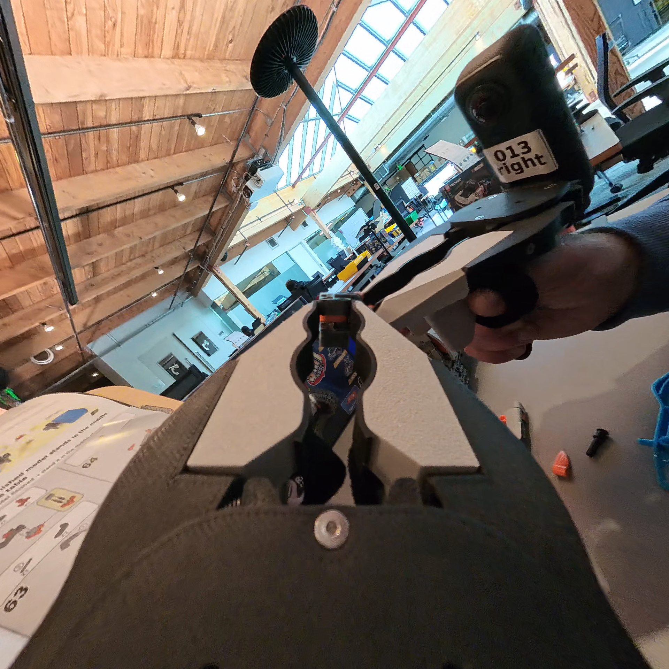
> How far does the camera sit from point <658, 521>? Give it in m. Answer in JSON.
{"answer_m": 0.168}
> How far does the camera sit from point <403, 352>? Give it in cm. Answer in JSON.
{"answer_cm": 9.8}
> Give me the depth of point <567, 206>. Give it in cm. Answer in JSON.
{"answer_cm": 15.1}
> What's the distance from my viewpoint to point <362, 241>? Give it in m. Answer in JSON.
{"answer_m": 3.546}
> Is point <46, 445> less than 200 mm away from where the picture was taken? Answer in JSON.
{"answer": false}
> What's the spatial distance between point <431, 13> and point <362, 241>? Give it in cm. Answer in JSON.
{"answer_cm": 468.1}
